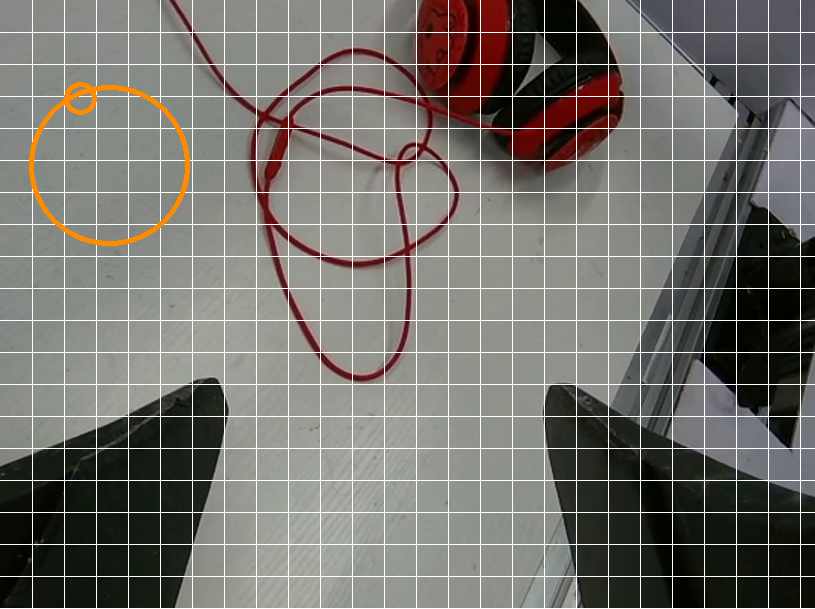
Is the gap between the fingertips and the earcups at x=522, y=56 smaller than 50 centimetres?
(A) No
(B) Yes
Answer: B
